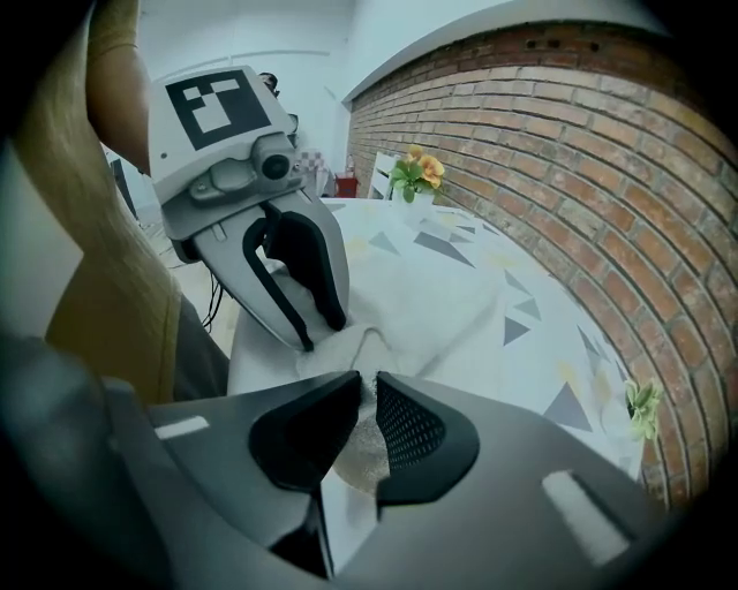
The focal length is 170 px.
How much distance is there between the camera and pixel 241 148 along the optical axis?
0.069m

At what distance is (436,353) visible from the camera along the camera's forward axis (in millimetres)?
147

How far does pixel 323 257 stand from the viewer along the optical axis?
0.125 metres

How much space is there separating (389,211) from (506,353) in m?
0.361

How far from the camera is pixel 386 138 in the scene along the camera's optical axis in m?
0.969

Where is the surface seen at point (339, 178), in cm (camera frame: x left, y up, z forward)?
(34.3, 117.0, 163.2)

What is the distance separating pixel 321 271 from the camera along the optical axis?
12.7 centimetres

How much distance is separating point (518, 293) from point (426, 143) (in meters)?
0.804

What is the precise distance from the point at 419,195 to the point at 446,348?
0.275m

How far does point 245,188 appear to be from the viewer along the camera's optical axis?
0.082 m

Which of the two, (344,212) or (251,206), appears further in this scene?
(344,212)

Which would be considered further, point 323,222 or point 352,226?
point 352,226

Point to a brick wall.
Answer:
(552, 150)

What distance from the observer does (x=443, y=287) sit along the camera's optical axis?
0.708 ft

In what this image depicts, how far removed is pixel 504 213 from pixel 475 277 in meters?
0.347

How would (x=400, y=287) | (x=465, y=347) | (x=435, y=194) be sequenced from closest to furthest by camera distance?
(x=465, y=347) → (x=400, y=287) → (x=435, y=194)

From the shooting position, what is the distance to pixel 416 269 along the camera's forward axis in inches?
9.31

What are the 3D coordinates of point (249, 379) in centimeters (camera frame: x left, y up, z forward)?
(9.3, -6.9, 10.7)
